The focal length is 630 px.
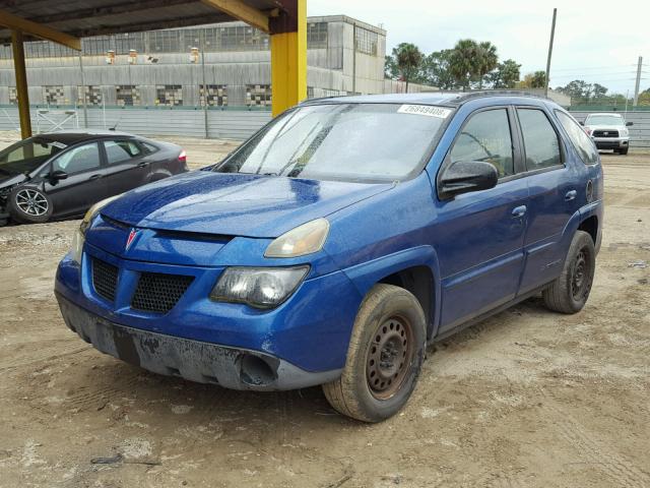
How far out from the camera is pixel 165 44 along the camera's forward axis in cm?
5034

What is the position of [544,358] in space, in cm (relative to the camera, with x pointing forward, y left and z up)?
(444, -155, -80)

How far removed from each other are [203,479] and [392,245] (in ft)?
4.69

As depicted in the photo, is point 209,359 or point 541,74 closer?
point 209,359

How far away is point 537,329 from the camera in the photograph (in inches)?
199

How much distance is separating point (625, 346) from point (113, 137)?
8041mm

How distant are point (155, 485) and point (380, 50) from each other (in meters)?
55.4

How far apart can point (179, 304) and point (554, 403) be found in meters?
2.27

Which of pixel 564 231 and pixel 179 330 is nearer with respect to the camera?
pixel 179 330

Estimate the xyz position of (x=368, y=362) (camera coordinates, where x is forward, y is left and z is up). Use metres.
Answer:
(3.22, -0.22, -0.60)

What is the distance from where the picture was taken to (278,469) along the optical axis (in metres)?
2.93

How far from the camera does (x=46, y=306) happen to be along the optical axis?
546cm

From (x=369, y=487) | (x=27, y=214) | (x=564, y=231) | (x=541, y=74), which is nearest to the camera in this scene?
(x=369, y=487)

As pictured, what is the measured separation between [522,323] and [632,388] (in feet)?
4.37

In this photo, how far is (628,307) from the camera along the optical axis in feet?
18.7

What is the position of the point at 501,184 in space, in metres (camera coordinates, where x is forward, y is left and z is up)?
(4.14, -1.16, 0.39)

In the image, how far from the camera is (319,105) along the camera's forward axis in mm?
4461

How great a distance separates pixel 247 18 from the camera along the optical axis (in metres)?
10.2

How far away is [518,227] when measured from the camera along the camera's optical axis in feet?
14.0

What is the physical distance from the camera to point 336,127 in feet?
13.4

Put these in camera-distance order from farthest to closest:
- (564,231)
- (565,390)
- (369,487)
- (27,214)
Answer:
(27,214) → (564,231) → (565,390) → (369,487)

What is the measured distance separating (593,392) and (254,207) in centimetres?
238

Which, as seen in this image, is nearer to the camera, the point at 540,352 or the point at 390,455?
the point at 390,455
